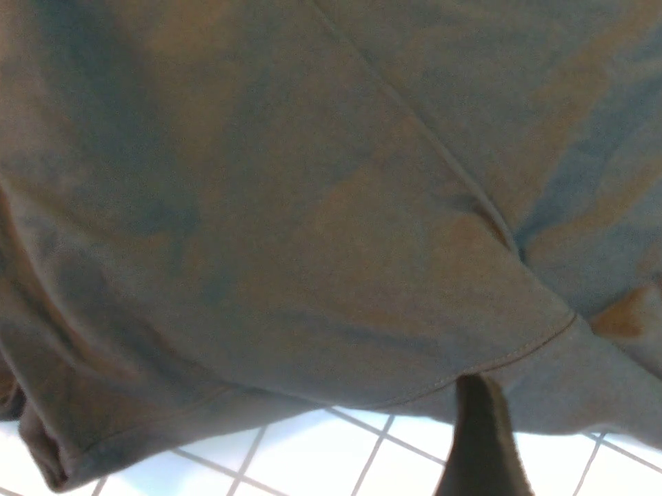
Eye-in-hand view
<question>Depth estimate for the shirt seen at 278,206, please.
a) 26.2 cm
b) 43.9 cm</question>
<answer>a</answer>
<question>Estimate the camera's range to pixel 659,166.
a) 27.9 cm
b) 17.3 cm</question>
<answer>a</answer>
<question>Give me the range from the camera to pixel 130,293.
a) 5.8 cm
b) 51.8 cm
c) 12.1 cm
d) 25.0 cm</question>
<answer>d</answer>
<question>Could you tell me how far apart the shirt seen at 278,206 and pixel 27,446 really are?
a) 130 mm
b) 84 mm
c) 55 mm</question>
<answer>a</answer>
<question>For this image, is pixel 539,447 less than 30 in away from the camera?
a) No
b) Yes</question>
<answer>b</answer>
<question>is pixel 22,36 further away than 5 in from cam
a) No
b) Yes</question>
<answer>b</answer>
